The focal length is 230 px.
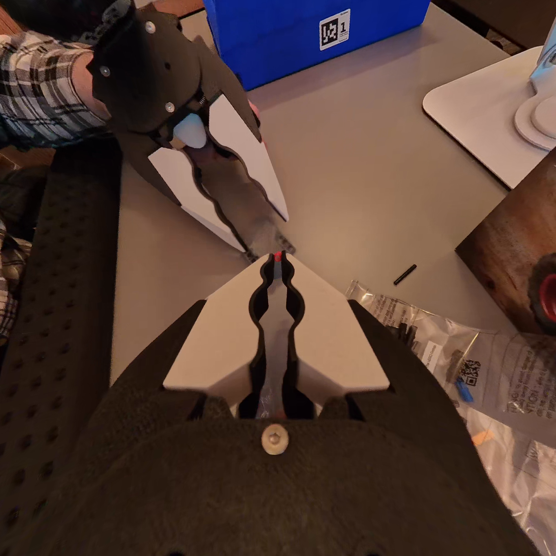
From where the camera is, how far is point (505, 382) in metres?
0.127

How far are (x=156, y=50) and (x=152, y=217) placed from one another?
16.3 centimetres

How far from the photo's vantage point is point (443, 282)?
18.6cm

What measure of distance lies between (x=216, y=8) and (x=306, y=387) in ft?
1.277

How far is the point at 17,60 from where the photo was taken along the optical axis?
0.258 m

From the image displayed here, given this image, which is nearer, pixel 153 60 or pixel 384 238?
pixel 153 60

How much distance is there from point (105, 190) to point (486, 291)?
0.409m

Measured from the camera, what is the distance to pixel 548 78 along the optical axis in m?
0.237

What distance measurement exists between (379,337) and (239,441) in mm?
54

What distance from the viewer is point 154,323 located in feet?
0.725

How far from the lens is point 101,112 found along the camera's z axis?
26.7 centimetres

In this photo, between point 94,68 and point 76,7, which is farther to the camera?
point 94,68

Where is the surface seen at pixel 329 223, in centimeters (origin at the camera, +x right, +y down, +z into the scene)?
(5.1, -5.3, 22.8)

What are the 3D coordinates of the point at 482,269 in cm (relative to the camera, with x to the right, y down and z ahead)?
(15.2, -0.6, 17.3)

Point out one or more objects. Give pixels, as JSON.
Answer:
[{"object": "red pin", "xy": [277, 257]}]

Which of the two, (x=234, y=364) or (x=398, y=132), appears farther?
(x=398, y=132)

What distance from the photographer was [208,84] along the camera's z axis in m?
0.164

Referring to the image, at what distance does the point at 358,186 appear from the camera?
0.240 m
